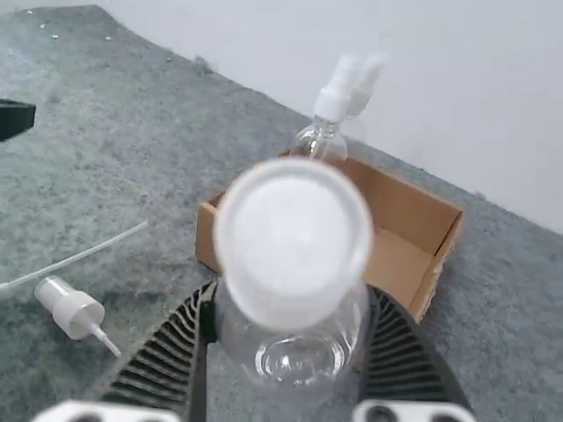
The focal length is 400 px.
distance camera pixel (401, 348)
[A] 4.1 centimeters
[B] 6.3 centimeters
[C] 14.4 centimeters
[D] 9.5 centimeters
[D] 9.5 centimeters
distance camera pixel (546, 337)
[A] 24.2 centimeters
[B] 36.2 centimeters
[B] 36.2 centimeters
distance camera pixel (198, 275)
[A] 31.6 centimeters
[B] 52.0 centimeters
[A] 31.6 centimeters
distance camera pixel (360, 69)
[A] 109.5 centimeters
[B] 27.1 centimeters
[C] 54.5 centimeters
[B] 27.1 centimeters
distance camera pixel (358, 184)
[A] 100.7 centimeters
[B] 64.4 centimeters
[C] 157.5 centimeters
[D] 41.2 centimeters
[D] 41.2 centimeters
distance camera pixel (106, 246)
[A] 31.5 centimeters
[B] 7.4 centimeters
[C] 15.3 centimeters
[A] 31.5 centimeters
